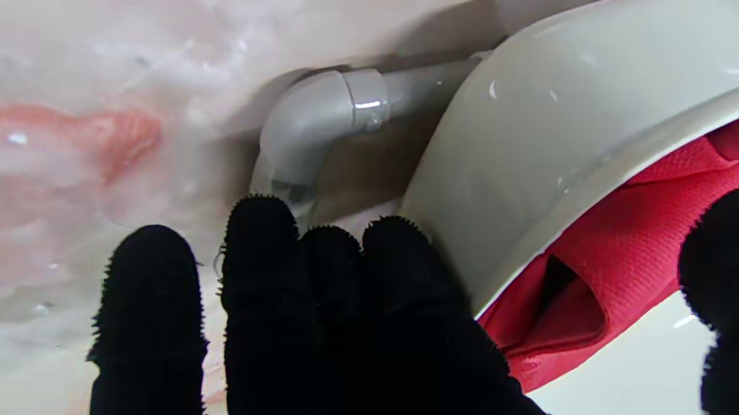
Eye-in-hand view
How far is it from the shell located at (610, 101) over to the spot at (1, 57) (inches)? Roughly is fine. Roughly 5 in.
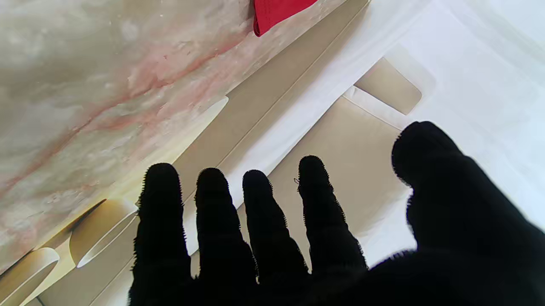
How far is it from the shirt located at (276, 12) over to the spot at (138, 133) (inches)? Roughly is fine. Roughly 10 in.
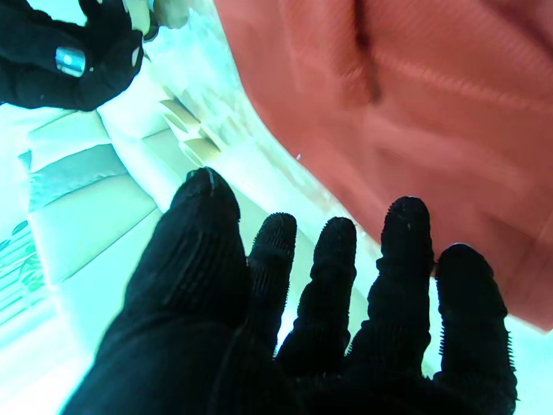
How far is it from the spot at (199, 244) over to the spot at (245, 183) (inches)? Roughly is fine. Roughly 21 in.
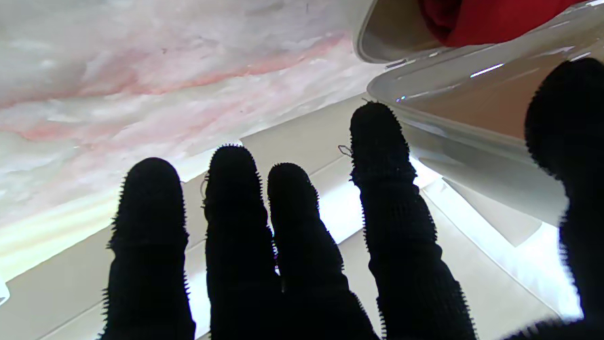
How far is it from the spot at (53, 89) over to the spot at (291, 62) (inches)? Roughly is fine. Roughly 6 in.
